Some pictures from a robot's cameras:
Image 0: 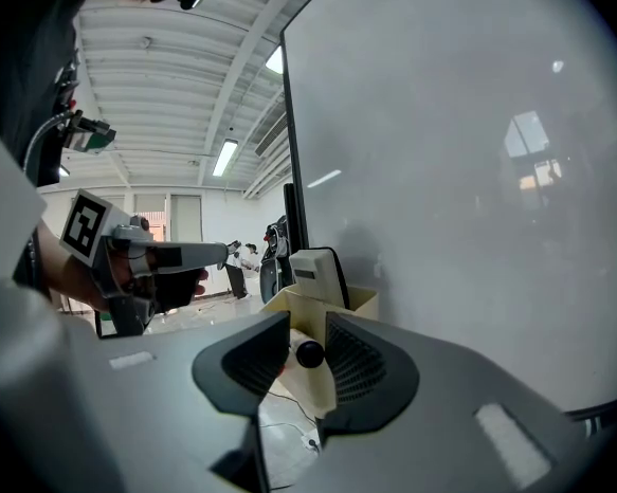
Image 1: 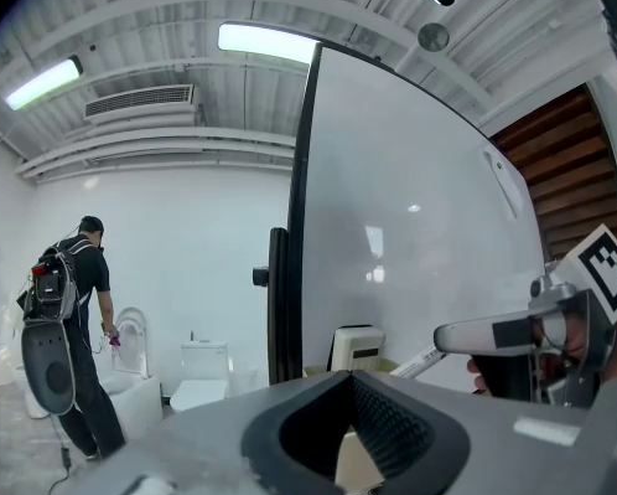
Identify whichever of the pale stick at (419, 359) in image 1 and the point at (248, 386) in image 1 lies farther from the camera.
The point at (248, 386) in image 1, I'd say.
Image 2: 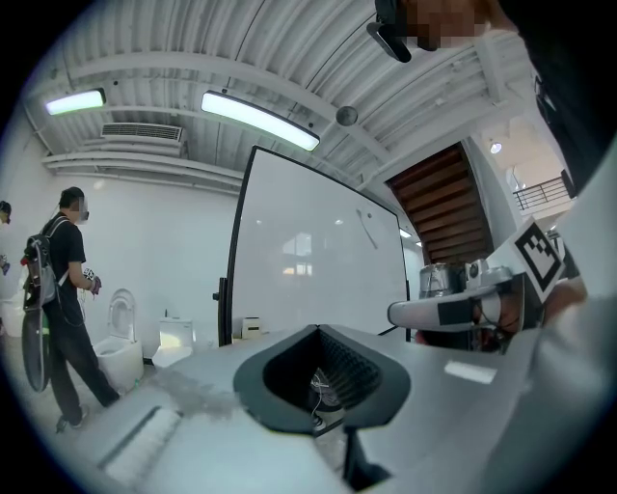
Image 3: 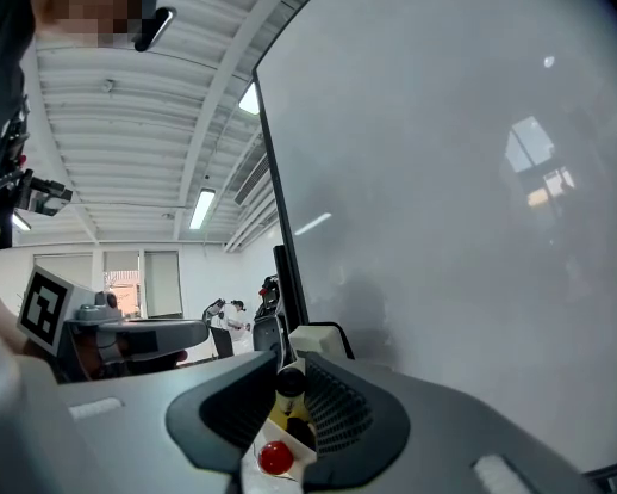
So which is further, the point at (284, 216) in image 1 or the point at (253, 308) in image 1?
The point at (284, 216) in image 1 is farther.
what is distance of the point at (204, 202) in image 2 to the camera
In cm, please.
About 171.5 cm from the camera.
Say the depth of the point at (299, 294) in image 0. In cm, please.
That's 19.5 cm.
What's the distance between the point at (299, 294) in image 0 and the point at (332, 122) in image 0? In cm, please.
Estimated: 24.3 cm.
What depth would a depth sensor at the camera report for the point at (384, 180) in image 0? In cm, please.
15.8 cm from the camera.
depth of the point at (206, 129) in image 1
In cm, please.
148.9 cm from the camera.
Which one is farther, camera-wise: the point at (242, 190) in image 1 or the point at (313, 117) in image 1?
The point at (242, 190) in image 1, it's more distant.
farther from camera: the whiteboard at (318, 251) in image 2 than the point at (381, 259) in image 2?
No.
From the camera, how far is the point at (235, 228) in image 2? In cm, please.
Approximately 41.9 cm.
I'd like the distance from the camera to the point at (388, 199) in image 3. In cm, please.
Approximately 17.0 cm.
